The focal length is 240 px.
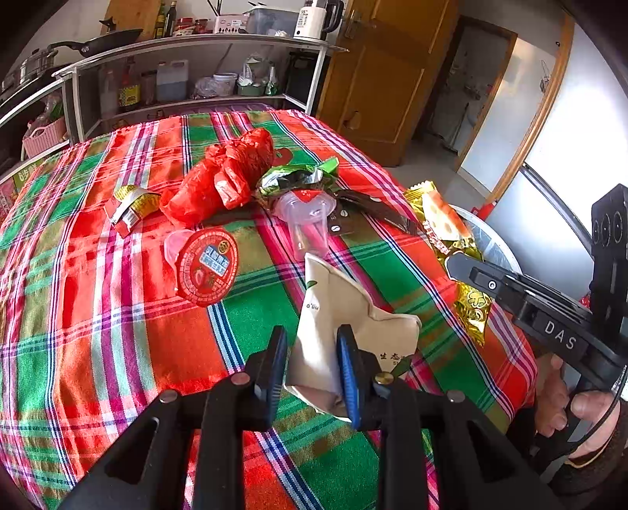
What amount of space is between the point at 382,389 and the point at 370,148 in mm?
1574

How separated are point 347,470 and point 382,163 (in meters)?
1.724

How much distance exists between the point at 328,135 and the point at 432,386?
38.0 centimetres

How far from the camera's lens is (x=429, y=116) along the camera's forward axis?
2268mm

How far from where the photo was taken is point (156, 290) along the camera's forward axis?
13.3cm

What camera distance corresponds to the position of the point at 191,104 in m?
0.856

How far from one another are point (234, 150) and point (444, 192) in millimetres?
1888

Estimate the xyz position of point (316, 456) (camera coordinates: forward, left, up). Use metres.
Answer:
(0.094, -0.003, -0.093)

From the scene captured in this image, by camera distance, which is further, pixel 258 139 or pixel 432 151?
pixel 432 151

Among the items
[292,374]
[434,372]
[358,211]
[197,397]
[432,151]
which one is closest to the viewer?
[197,397]

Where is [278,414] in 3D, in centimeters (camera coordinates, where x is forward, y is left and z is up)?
(10.7, 1.6, -7.4)

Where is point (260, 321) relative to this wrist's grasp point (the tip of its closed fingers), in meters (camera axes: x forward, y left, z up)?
(0.008, 0.030, 0.005)

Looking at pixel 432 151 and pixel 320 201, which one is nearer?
pixel 320 201

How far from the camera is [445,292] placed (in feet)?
0.612

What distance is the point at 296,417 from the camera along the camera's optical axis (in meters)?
0.107

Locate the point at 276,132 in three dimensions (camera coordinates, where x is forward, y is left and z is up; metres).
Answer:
(0.334, 0.053, 0.217)

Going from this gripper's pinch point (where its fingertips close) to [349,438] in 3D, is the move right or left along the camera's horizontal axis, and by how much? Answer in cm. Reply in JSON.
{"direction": "right", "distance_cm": 2.1}

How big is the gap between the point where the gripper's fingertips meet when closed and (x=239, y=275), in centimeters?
6.2

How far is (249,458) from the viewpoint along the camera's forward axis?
87 mm

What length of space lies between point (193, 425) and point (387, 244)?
0.198 metres

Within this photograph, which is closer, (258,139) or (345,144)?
(258,139)

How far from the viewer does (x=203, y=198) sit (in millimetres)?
155

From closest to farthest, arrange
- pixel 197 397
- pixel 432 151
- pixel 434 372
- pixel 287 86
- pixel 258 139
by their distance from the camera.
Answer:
pixel 197 397 < pixel 434 372 < pixel 258 139 < pixel 287 86 < pixel 432 151

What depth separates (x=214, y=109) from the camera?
907mm

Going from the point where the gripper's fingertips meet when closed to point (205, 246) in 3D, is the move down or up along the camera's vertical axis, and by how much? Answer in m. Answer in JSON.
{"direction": "up", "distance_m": 0.047}

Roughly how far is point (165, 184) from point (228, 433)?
23.2cm

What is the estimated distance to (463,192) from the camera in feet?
5.854
